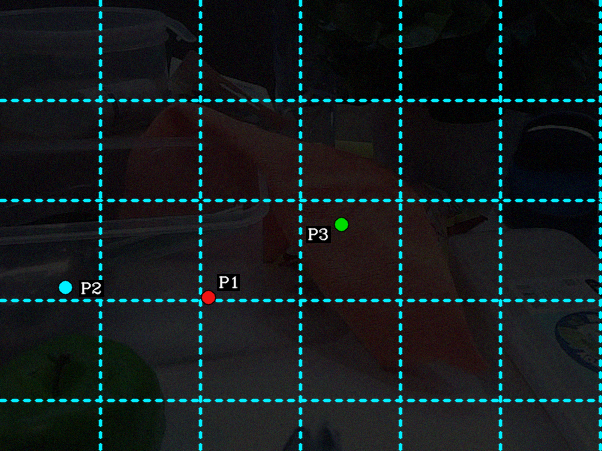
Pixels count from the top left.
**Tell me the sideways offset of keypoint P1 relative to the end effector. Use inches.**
left by 3

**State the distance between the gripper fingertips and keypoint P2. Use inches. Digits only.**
10

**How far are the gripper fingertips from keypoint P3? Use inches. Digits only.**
10

